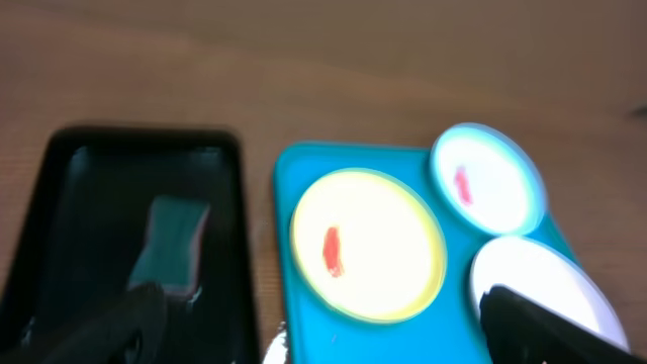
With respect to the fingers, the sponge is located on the left.
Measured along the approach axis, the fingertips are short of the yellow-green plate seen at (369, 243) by 0.249 metres.
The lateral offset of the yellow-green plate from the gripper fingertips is 0.053 metres right.
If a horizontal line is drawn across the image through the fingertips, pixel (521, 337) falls below it.
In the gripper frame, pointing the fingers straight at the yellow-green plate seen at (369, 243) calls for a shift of 0.053 metres right and 0.164 metres down.
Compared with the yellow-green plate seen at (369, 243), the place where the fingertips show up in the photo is lower.
